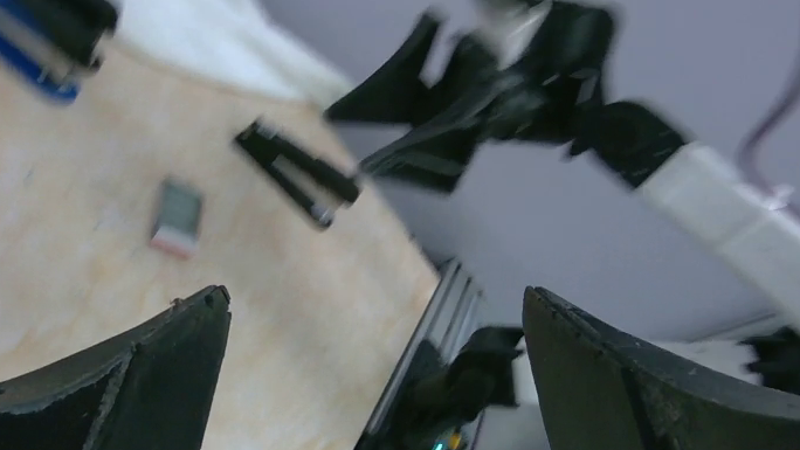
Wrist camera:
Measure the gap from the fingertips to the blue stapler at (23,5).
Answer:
Around 15.7 in
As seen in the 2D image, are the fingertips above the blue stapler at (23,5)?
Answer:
No
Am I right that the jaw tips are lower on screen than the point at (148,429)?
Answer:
No
